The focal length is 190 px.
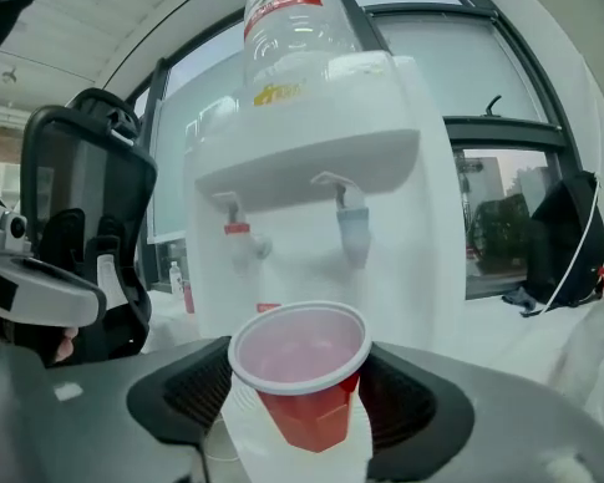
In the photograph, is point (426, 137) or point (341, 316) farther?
point (426, 137)

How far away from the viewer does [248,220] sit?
0.212 meters

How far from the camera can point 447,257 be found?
0.135 meters

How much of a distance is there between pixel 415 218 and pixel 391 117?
0.087 metres

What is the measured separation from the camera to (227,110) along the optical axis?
0.185m

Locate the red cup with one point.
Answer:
[300,377]

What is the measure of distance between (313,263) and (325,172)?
0.290 ft

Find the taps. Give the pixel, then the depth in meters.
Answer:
[350, 222], 0.148 meters

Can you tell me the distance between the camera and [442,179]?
132 mm

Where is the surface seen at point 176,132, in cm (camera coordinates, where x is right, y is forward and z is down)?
(-90.5, 112.7, -81.1)

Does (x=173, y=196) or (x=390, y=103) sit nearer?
(x=390, y=103)

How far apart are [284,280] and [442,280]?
153 mm

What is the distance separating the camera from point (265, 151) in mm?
170

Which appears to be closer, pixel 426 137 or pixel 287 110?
pixel 426 137

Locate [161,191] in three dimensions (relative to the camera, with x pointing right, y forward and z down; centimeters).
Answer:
(-105.4, 120.7, -39.6)

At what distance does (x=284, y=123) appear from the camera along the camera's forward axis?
0.162m

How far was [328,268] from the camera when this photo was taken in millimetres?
185

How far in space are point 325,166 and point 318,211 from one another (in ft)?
0.142

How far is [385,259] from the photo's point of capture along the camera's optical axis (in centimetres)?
16.5
